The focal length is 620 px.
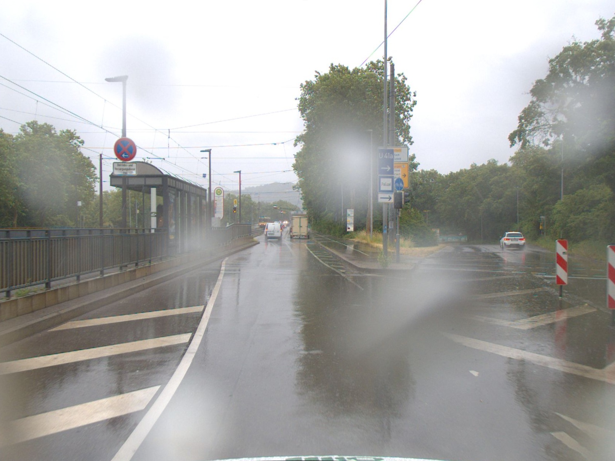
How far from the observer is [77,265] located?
38.7 ft

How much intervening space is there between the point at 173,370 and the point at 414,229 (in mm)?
61746

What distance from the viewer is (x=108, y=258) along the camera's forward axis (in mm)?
13619

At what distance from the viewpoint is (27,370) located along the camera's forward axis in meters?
6.58

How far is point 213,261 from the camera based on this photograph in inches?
1017

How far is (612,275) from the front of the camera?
33.6 ft

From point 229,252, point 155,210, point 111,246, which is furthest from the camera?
point 229,252

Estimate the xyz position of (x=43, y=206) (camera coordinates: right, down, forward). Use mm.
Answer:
(-32744, -2811, 76605)

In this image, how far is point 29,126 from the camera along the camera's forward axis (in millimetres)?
78076

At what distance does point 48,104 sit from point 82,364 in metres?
10.0

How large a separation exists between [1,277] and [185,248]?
1383cm

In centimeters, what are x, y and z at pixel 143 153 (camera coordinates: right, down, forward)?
(-419, -188, 1583)

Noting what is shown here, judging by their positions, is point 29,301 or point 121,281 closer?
point 29,301

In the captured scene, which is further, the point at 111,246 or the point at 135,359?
the point at 111,246

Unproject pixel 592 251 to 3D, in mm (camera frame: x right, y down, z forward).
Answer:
(14925, 1041, 32606)

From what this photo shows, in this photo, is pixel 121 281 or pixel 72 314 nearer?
pixel 72 314

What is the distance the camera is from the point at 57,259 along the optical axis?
35.4ft

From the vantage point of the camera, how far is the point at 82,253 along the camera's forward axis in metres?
12.1

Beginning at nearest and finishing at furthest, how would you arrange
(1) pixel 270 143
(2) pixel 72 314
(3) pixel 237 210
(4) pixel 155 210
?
(2) pixel 72 314 → (4) pixel 155 210 → (1) pixel 270 143 → (3) pixel 237 210

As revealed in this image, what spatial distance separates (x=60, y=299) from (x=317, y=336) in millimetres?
4674

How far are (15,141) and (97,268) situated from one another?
6513cm

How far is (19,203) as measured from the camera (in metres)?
65.7

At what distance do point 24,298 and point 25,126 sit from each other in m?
76.1
